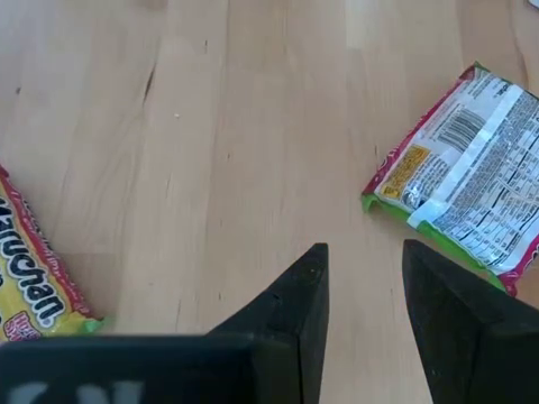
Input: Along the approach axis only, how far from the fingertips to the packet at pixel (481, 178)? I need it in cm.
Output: 11 cm
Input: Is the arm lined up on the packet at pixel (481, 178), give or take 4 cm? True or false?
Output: False
